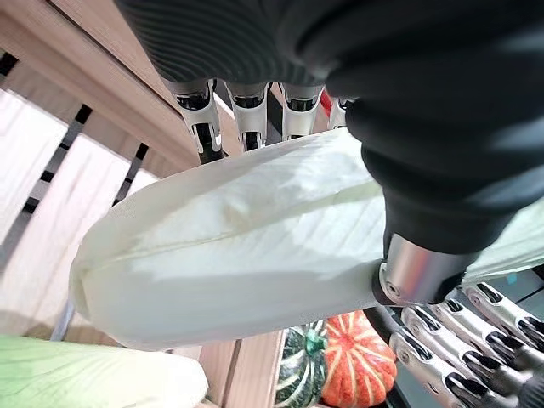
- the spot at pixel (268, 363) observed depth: 39.5 cm
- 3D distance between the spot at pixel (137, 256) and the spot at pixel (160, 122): 33.4 cm
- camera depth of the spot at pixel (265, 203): 11.2 cm
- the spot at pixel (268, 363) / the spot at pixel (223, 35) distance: 41.8 cm
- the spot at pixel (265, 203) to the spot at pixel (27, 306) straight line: 32.6 cm
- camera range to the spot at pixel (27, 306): 28.2 cm
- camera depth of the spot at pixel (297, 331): 46.5 cm
